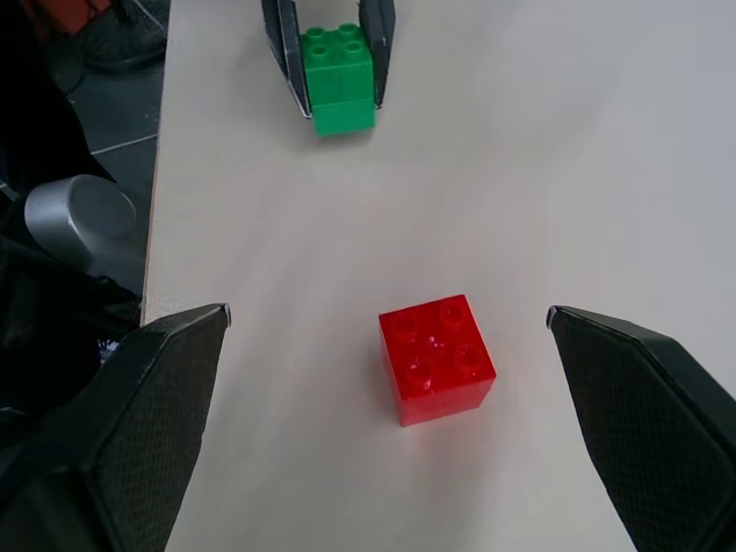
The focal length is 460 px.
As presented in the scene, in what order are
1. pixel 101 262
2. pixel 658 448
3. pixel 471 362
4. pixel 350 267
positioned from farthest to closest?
pixel 101 262
pixel 350 267
pixel 471 362
pixel 658 448

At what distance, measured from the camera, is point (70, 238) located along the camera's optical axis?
1.156ft

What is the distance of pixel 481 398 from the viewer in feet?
0.516

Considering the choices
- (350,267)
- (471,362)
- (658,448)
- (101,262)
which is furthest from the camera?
(101,262)

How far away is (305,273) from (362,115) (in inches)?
3.33

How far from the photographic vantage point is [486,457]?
159 millimetres

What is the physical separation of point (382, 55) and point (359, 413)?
0.527 feet

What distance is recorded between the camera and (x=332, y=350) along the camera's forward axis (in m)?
0.187

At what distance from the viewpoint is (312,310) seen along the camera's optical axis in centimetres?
19.8

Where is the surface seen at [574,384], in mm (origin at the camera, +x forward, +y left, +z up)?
(92, -42, -22)

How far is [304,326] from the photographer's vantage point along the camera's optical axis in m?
0.194

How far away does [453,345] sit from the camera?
0.483ft

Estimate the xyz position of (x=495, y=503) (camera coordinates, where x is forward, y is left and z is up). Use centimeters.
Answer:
(15.0, -4.2, -7.5)

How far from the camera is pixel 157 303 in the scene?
20.3 cm

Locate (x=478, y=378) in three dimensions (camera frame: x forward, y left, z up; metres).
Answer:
(0.141, -0.034, -0.032)

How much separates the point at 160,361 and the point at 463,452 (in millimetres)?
124

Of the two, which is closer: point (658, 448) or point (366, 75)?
point (658, 448)

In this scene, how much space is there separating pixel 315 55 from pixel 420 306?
13.1 centimetres

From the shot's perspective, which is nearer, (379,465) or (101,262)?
(379,465)

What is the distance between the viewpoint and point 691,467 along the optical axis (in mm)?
61

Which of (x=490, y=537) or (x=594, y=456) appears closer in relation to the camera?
(x=594, y=456)

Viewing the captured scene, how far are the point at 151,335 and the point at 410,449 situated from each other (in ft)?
0.381
